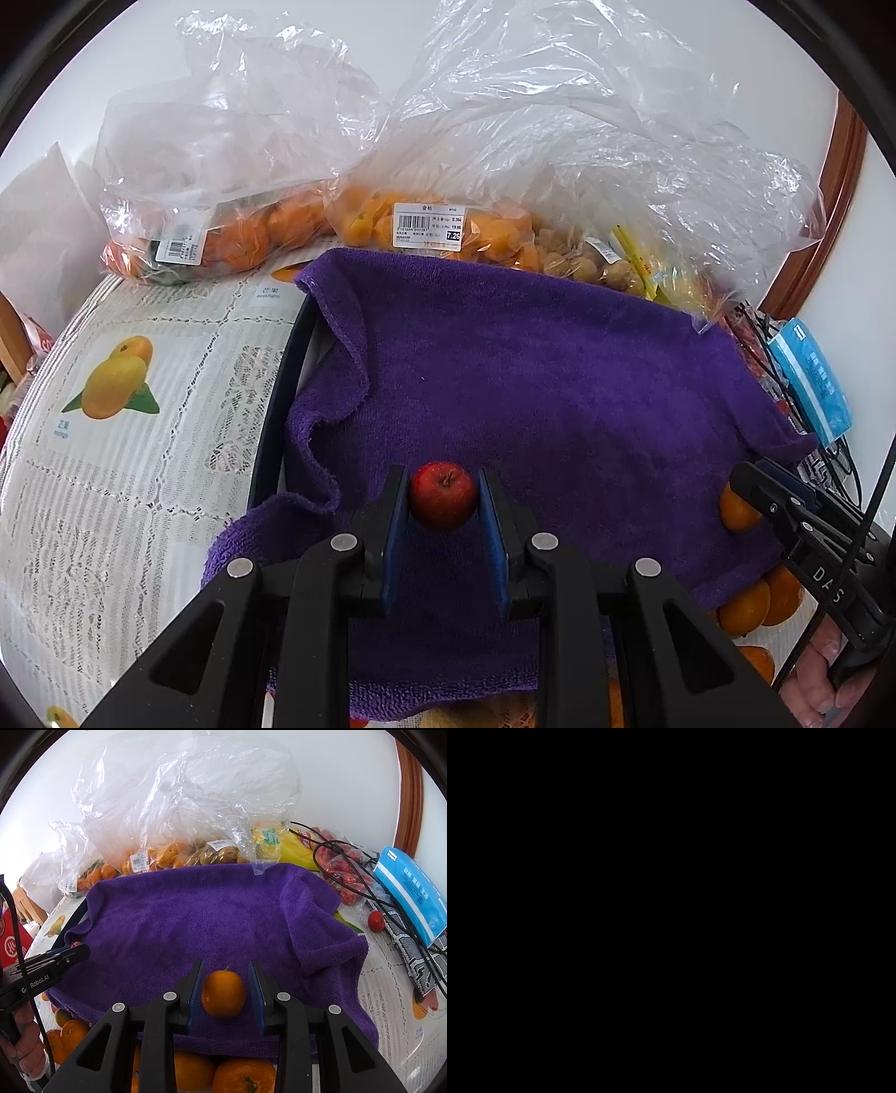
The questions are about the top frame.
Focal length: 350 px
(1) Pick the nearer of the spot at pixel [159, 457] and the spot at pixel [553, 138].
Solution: Looks like the spot at pixel [159, 457].
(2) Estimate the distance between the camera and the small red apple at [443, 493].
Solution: Its depth is about 107 mm.
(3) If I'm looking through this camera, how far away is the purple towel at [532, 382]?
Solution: Roughly 188 mm from the viewpoint.
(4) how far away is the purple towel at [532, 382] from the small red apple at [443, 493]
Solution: About 102 mm.
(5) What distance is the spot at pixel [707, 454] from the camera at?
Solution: The camera is 177 mm from the spot at pixel [707, 454].
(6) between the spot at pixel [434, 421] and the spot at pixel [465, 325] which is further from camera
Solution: the spot at pixel [465, 325]
